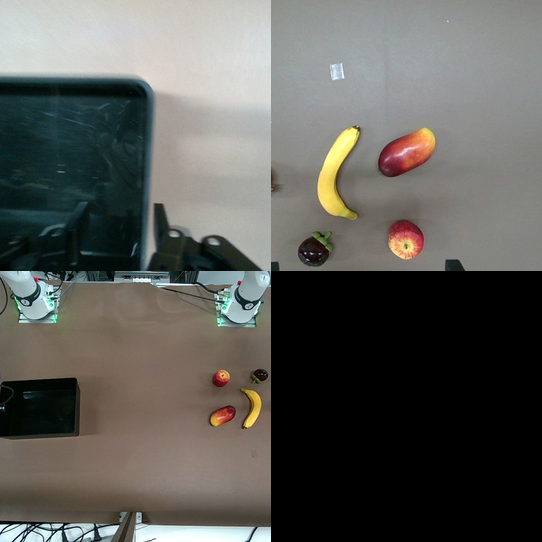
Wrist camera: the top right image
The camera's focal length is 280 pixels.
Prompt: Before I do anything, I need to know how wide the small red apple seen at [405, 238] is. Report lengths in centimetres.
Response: 7.5 cm.

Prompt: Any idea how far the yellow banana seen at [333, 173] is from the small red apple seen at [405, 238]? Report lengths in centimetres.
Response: 18.6 cm.

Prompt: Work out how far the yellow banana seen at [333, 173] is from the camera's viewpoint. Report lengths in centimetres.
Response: 54.3 cm.

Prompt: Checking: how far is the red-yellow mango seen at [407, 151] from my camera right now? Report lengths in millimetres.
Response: 509 mm.

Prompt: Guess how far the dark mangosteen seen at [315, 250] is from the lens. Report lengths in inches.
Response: 21.6 in.

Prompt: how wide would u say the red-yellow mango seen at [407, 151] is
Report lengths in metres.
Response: 0.063 m.

